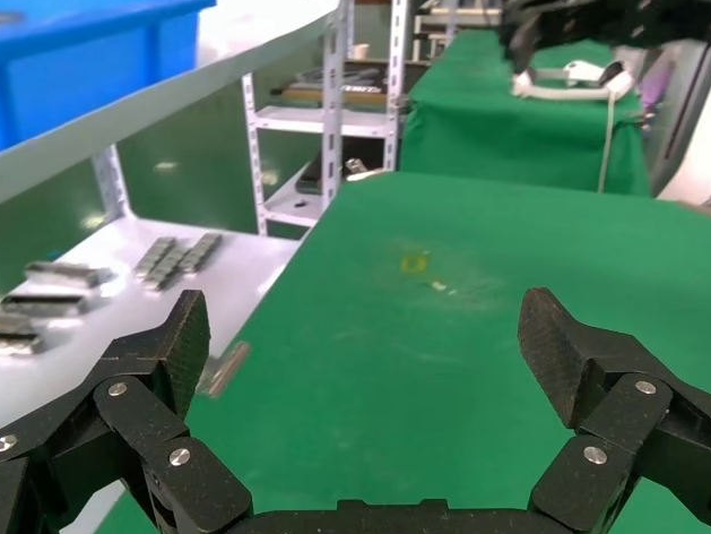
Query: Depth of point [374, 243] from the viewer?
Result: about 27.1 in
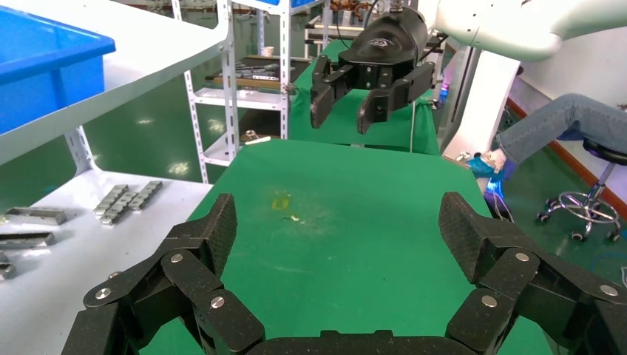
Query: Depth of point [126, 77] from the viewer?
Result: about 17.2 in
